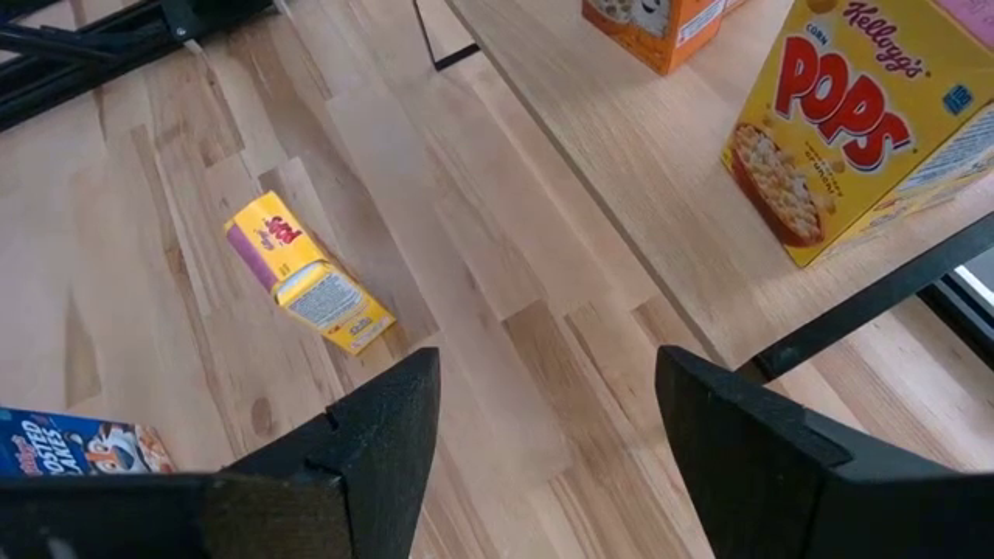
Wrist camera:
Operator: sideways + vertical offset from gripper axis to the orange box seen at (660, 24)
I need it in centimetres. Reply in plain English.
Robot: Depth aside, aligning with the orange box seen at (660, 24) needs a move of 7.1 cm right and 9.0 cm up.
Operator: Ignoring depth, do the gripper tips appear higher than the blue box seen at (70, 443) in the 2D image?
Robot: Yes.
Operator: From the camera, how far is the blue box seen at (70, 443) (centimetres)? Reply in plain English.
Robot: From where the picture was taken, the blue box seen at (70, 443) is about 31.6 cm away.
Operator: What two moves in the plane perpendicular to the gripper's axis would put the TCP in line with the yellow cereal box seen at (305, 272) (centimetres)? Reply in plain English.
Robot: The in-plane displacement from the gripper axis to the yellow cereal box seen at (305, 272) amounts to 12.8 cm left and 4.3 cm down.
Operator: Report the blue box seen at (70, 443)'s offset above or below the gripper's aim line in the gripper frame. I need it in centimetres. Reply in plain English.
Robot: The up/down offset of the blue box seen at (70, 443) from the tool axis, in the end effector's frame, is 15.2 cm down.
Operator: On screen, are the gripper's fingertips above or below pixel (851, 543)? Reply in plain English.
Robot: The gripper's fingertips appear above pixel (851, 543) in the camera image.
